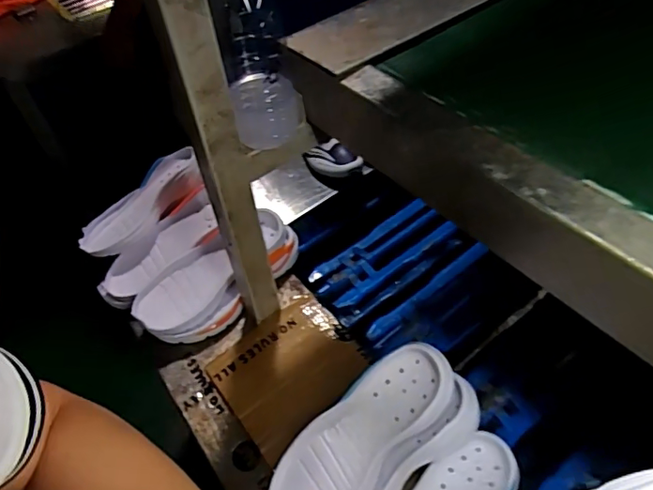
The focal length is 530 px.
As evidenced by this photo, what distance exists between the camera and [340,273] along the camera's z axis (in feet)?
2.787

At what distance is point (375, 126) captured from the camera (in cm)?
46.1

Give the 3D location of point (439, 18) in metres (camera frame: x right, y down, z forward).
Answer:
(0.115, -0.230, 0.518)

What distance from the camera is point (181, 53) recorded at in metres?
0.421

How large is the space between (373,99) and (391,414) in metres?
0.332

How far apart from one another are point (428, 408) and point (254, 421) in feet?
0.736

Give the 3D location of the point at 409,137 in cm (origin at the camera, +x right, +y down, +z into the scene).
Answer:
(7.0, -9.1, 44.0)

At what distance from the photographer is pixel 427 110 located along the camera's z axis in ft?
1.430

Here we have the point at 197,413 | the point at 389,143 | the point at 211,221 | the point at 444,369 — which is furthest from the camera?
the point at 211,221

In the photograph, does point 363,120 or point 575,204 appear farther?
point 363,120

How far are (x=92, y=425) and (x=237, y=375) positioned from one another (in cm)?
34.0

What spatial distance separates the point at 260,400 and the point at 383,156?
1.217 feet

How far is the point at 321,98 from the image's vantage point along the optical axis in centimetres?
50.9

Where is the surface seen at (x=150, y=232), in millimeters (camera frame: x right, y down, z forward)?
(-272, -21, 803)

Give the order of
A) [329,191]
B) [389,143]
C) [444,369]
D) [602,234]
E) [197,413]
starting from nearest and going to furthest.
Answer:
[602,234] → [389,143] → [444,369] → [197,413] → [329,191]

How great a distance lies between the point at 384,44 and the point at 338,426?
40.4cm

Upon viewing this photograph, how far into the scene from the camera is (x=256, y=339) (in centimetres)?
73.0

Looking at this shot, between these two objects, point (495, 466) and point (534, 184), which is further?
point (495, 466)

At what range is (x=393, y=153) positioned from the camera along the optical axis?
46.2 centimetres

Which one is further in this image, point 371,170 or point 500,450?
point 371,170

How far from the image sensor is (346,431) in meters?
0.592

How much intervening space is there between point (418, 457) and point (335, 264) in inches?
14.31

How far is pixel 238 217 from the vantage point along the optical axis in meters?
0.589
